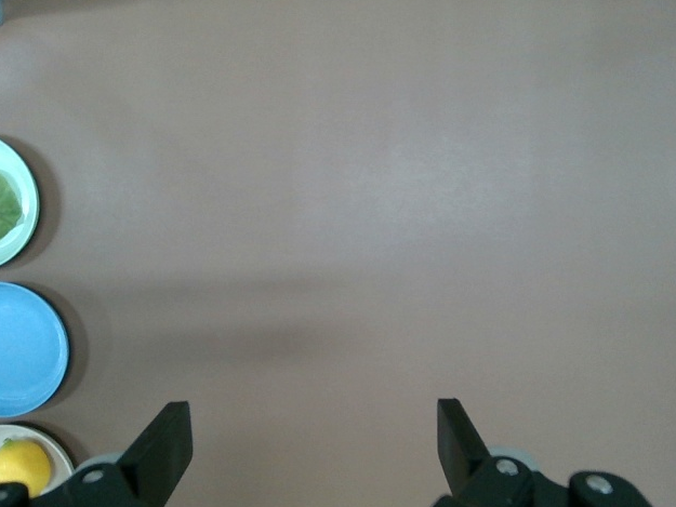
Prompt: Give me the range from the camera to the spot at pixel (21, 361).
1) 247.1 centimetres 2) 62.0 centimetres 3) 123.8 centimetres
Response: 2) 62.0 centimetres

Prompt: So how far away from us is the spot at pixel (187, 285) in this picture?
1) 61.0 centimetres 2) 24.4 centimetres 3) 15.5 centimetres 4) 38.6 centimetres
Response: 1) 61.0 centimetres

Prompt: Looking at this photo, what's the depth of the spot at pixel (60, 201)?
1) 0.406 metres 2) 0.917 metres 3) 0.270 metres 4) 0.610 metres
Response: 4) 0.610 metres

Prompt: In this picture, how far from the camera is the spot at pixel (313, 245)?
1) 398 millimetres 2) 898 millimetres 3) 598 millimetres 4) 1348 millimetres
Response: 3) 598 millimetres

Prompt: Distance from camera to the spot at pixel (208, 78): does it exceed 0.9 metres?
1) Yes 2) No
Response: 2) No

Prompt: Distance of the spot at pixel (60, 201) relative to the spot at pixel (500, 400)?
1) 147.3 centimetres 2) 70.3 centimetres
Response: 2) 70.3 centimetres

